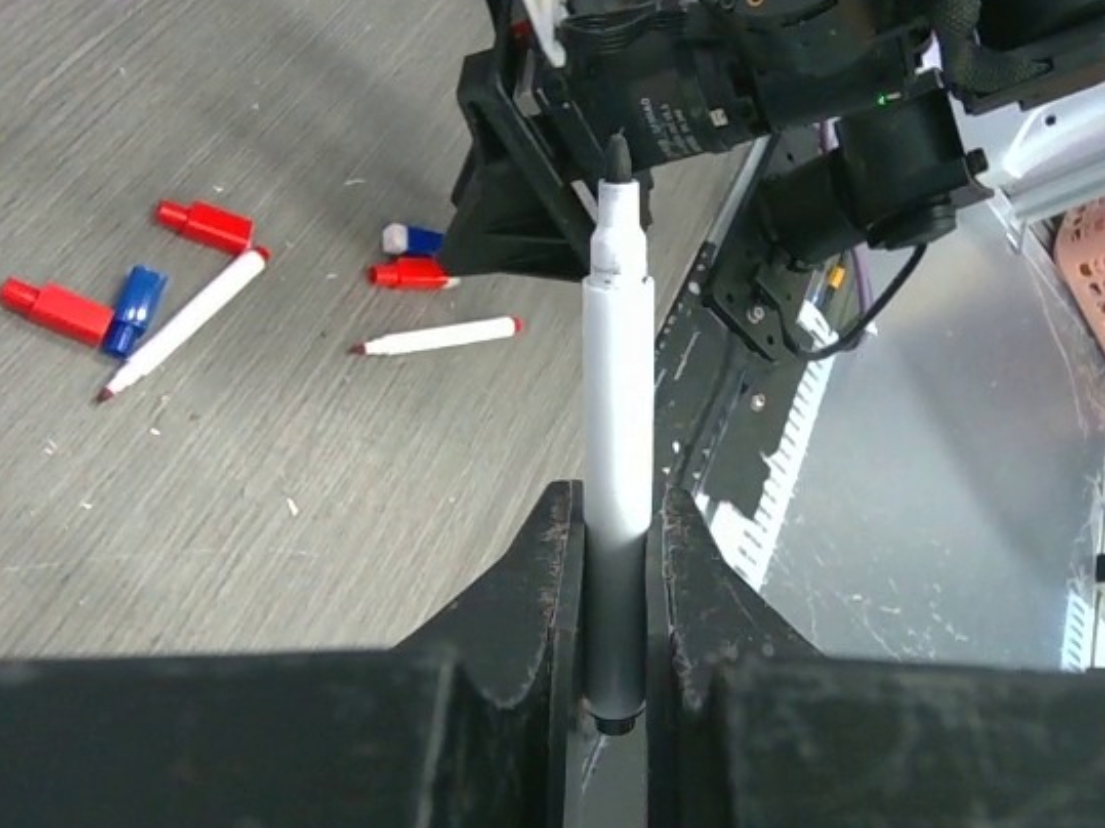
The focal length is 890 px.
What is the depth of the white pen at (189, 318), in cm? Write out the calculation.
Physical span ≈ 8.5 cm
Opposite edges: (100, 400), (265, 250)
Span in the image = √((265 - 100)² + (400 - 250)²) = 223 px
Distance = focal length · physical span / span in the image = 890 · 8.5 / 223 = 33.9 cm
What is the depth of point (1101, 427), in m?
0.874
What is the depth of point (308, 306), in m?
0.374
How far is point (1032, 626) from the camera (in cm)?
69.6
